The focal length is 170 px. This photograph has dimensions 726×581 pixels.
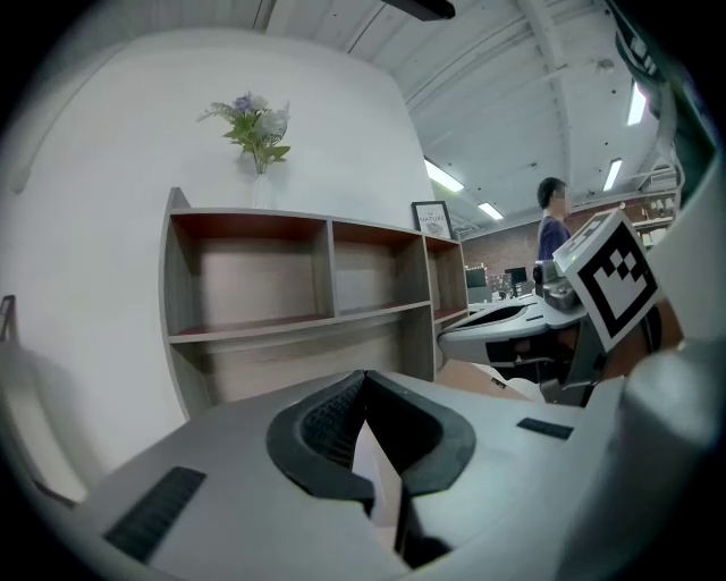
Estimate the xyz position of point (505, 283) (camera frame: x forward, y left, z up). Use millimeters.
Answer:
(2378, -2328, 80)

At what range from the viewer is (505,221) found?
4.183 meters

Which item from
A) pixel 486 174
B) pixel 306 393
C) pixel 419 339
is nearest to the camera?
pixel 306 393

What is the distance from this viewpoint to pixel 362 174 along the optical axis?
2.039ft

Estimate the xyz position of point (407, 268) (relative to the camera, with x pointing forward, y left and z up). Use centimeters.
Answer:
(61.7, -15.8, 7.2)

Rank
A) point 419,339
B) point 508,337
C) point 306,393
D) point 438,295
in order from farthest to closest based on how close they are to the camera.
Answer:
point 438,295, point 419,339, point 508,337, point 306,393

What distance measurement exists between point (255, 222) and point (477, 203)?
15.956 ft

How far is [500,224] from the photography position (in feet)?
14.056

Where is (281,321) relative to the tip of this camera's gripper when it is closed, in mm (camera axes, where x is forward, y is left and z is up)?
(249, 194, -22)

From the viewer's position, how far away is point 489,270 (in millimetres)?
4779

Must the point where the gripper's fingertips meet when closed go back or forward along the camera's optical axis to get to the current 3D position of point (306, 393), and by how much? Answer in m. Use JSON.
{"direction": "back", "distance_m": 0.034}

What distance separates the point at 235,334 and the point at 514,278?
566.3cm

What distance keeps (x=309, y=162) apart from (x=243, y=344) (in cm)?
60.0

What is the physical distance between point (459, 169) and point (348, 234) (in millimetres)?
3360

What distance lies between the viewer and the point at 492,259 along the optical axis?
4681 mm

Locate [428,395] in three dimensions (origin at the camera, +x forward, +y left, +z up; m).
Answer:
(0.072, -0.030, -0.052)

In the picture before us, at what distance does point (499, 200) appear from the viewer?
3.337 meters

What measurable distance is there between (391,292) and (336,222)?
1.139 feet

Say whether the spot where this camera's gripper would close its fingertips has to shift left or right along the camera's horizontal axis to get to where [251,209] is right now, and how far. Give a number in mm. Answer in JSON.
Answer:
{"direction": "left", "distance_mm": 232}

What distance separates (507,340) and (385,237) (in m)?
0.493

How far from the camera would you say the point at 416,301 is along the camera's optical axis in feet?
1.941

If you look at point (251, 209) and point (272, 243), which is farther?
point (272, 243)

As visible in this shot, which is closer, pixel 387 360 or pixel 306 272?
pixel 306 272

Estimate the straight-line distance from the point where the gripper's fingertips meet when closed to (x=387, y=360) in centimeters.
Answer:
54.4

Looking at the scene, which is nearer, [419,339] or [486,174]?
[419,339]

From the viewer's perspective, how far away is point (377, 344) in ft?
1.915

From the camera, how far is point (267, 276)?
0.420 m
